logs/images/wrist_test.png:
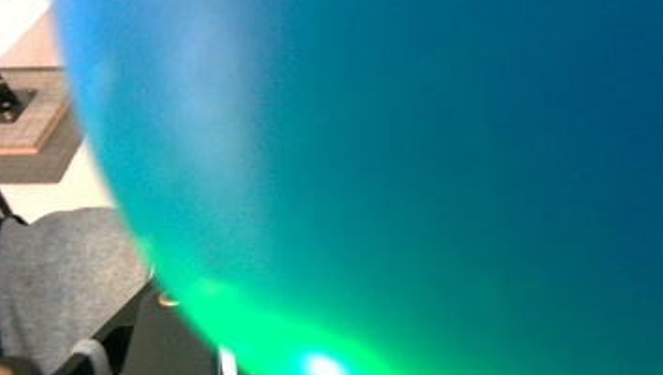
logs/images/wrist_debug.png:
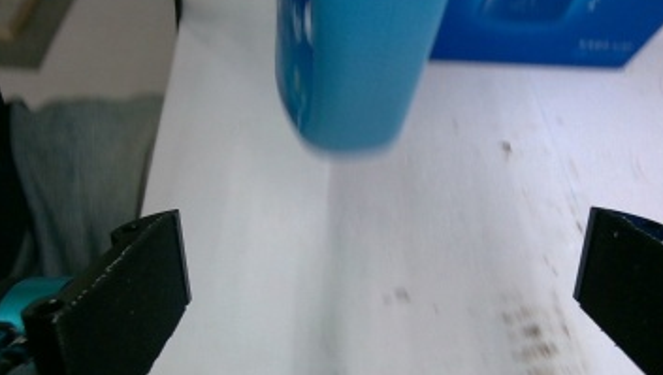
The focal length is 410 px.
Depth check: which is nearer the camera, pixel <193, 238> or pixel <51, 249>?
pixel <193, 238>
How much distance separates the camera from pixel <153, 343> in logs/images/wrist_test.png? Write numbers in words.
seven centimetres
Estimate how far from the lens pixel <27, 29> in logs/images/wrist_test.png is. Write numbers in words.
two hundred twenty-six centimetres
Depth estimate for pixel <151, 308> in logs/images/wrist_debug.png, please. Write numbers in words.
eight centimetres
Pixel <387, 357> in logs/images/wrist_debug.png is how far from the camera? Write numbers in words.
twenty-three centimetres
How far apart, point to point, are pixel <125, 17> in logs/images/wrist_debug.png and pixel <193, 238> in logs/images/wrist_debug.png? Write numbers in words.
one hundred fifty-six centimetres
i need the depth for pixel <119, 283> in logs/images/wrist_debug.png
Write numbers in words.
seven centimetres
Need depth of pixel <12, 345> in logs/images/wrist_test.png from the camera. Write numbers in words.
twenty-seven centimetres
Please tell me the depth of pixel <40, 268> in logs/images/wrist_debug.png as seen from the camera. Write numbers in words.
thirty-two centimetres
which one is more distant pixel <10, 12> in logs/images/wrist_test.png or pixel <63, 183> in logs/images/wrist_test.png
pixel <10, 12> in logs/images/wrist_test.png
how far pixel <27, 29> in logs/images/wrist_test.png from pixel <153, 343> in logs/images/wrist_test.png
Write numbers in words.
two hundred eighty-six centimetres
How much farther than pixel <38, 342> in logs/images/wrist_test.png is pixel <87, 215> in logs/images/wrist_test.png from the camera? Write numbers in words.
seven centimetres
